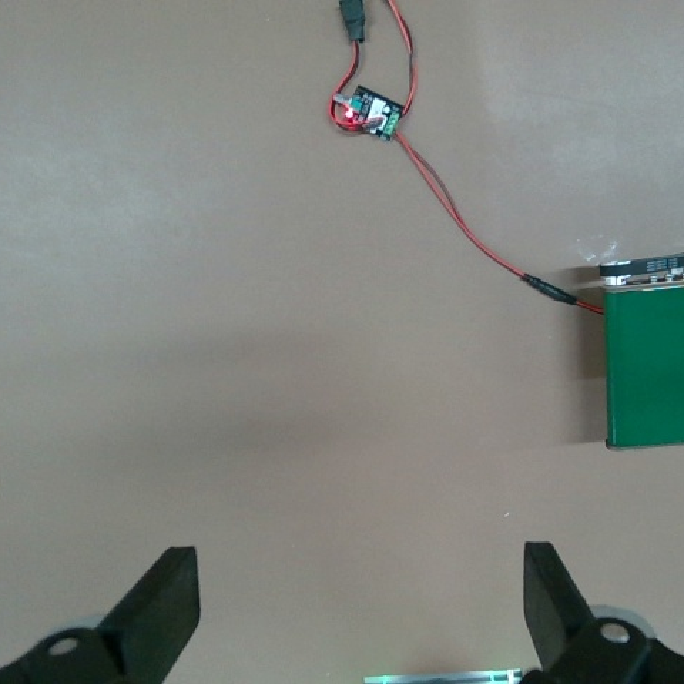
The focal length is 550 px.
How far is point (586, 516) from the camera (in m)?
0.617
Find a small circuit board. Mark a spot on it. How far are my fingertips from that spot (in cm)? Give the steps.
Where the fingertips would meet: at (364, 557), depth ≈ 16.4 cm
Small circuit board: at (371, 107), depth ≈ 52.2 cm
Ahead = object depth - fingertip depth = 52.2 - 16.4 = 35.8 cm
Right of the fingertips ≈ -1.6 cm
Down from the fingertips ≈ -29.1 cm
Total distance = √(ahead² + right² + down²) = √(35.8² + (-1.6)² + (-29.1)²) = 46.2 cm
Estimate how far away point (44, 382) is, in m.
0.606
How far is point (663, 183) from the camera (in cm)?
53.5
